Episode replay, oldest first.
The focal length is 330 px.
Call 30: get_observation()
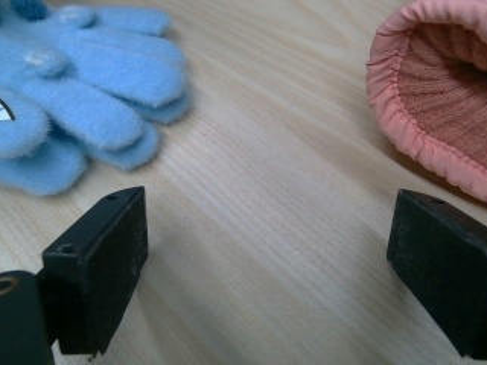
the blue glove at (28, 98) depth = 107 millimetres
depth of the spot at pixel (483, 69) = 92 millimetres
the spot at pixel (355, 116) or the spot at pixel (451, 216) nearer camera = the spot at pixel (451, 216)
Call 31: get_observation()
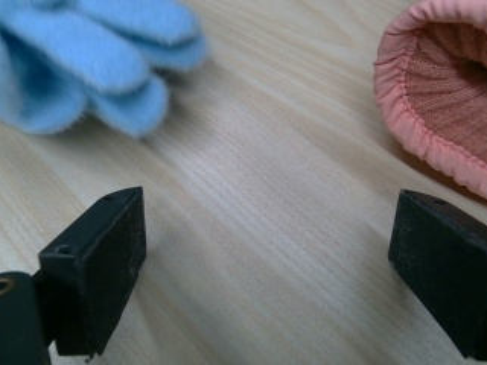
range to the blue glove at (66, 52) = 97 millimetres
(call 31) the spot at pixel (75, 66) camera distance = 97 millimetres
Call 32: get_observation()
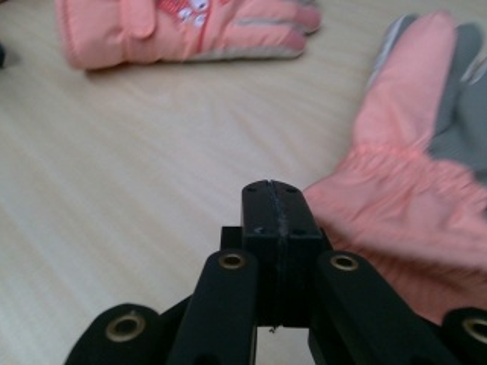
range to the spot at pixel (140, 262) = 178 millimetres
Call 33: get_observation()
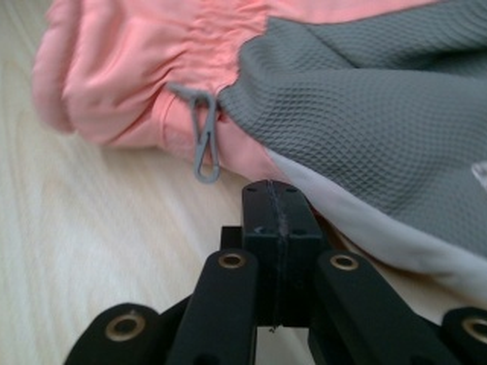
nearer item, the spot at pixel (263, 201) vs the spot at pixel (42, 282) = the spot at pixel (263, 201)
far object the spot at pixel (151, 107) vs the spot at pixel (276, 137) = the spot at pixel (151, 107)
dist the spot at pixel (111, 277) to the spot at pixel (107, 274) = 2 millimetres
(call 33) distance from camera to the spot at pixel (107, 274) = 114 millimetres
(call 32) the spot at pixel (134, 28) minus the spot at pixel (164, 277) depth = 63 millimetres
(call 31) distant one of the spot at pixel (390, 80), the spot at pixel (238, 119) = the spot at pixel (238, 119)
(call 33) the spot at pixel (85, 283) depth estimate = 114 millimetres
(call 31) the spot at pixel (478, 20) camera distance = 82 millimetres
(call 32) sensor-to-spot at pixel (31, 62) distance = 280 millimetres
